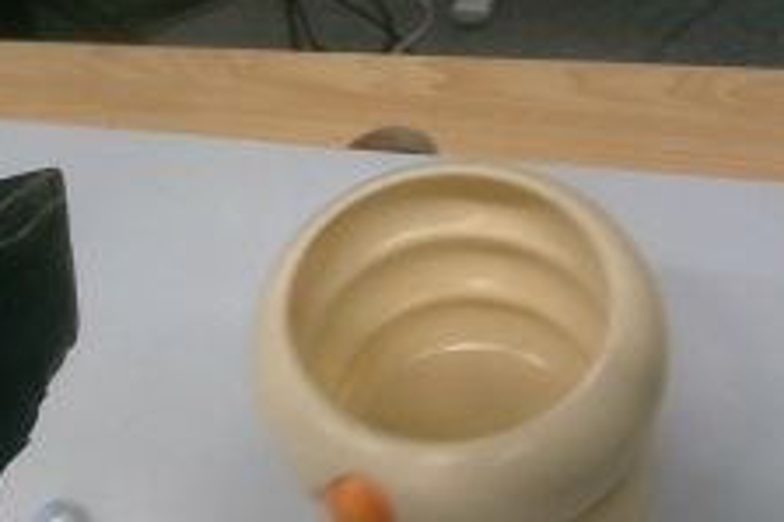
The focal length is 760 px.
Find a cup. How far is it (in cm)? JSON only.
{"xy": [463, 327], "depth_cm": 22.1}
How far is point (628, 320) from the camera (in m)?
0.169
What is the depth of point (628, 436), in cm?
16.4
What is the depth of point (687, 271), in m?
0.287
